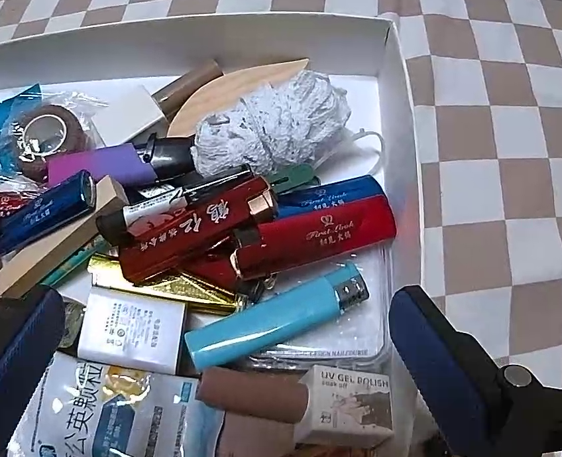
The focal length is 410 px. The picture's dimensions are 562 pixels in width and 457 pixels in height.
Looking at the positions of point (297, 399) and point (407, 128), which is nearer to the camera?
point (297, 399)

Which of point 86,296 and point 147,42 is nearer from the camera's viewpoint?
point 86,296

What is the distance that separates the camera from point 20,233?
7.54 inches

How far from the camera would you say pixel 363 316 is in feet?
0.63

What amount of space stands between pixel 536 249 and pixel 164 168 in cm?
21.5

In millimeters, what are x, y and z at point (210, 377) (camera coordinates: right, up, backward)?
(-27, -60, -155)

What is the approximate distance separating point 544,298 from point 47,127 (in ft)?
1.01

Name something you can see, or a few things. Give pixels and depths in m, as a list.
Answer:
- white box (399,91): 0.194 m
- grey yarn ball (272,124): 0.191 m
- light blue lighter (279,326): 0.172 m
- white sachet (120,429): 0.154 m
- nail polish carton (352,402): 0.162 m

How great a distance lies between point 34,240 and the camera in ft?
0.64

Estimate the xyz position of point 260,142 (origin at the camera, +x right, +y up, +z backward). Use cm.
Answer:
(-1.0, 4.1, -19.4)

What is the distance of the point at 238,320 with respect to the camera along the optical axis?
0.17m

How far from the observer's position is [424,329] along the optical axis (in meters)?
0.10

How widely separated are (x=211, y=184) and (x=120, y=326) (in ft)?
0.26

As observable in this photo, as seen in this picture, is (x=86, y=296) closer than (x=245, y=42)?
Yes

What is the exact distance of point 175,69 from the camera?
9.45 inches

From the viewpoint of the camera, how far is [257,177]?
0.18 meters

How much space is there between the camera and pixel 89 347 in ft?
0.54

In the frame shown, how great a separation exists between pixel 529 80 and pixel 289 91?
178 mm
